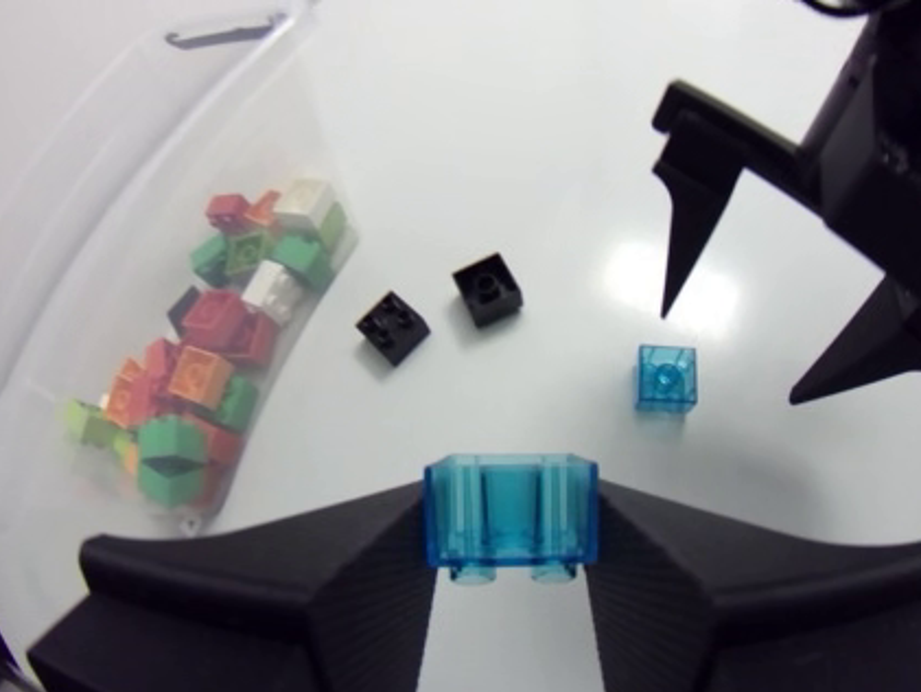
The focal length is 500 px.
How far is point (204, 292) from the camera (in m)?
0.208
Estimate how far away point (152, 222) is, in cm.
15.4
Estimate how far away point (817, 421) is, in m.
0.253
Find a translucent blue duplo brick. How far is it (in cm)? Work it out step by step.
Position in the image: (513, 504)
Opposite edges: (510, 454), (510, 568)
Size in pixels = 568 − 454 = 114 px
Actual size ≈ 2.2 cm
Depth = focal length × actual size / size in pixels = 500 × 2.2 / 114 = 9.6 cm
